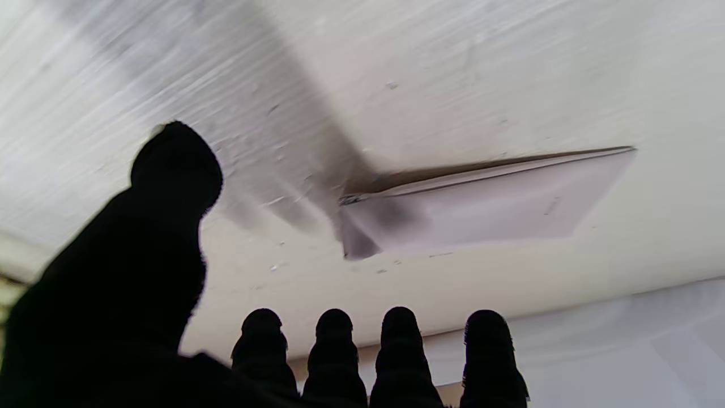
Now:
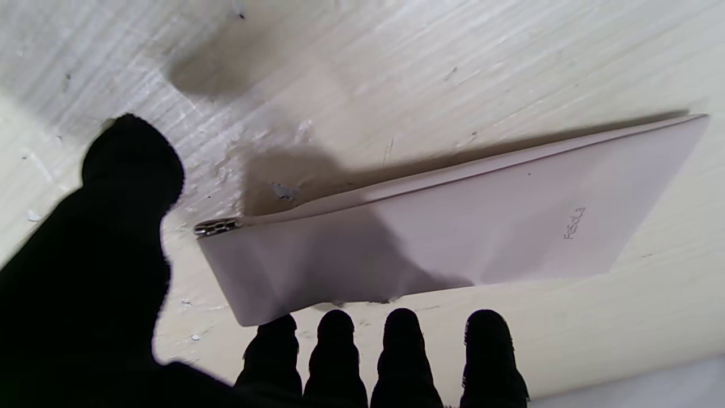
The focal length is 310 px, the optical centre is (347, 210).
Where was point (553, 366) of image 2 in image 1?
[519, 297]
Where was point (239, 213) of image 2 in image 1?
[349, 188]
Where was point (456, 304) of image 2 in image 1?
[467, 251]
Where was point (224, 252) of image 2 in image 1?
[352, 216]
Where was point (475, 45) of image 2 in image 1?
[523, 112]
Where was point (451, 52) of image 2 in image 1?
[509, 114]
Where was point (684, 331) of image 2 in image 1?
[612, 277]
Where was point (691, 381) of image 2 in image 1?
[611, 311]
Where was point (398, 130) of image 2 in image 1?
[466, 149]
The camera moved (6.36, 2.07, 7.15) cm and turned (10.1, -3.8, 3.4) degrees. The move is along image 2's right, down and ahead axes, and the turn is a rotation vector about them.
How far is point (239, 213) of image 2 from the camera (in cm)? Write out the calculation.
Same point in image 1: (349, 188)
Lens distortion: small
With the camera's turn undone = (349, 188) rotated by (-10.1, 3.8, -3.4) degrees = (370, 242)
Shift in x = 370 - 239 = 131 px
Pixels from centre = 370 - 347 = 23 px
Depth = (focal length × move right - pixels from centre × move ahead) / shift = (310 × 6.36 - 23 × 7.15) / 131 = (1971.6 - 164.45) / 131 = 1807.15 / 131 = 13.8 cm
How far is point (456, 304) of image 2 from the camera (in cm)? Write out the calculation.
Same point in image 1: (467, 251)
Lens distortion: small
With the camera's turn undone = (467, 251) rotated by (-10.1, 3.8, -3.4) degrees = (501, 302)
Shift in x = 501 - 456 = 45 px
Pixels from centre = 501 - 347 = 154 px
Depth = (focal length × move right - pixels from centre × move ahead) / shift = (310 × 6.36 - 154 × 7.15) / 45 = (1971.6 - 1101.1) / 45 = 870.5 / 45 = 19.3 cm
